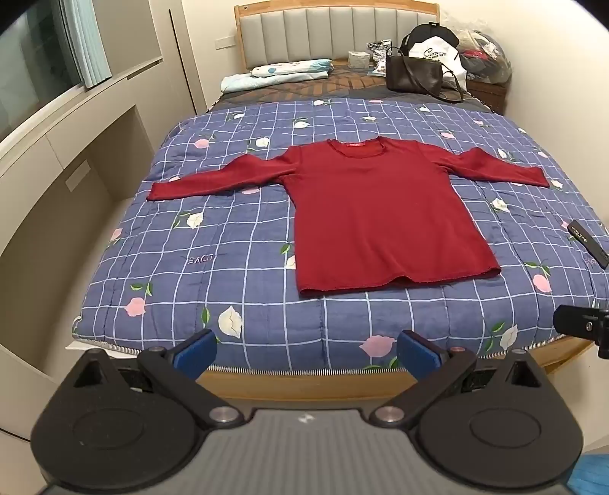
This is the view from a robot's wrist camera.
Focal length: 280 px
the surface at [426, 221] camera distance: 55 cm
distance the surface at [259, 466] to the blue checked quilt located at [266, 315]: 42 cm
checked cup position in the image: not in this picture
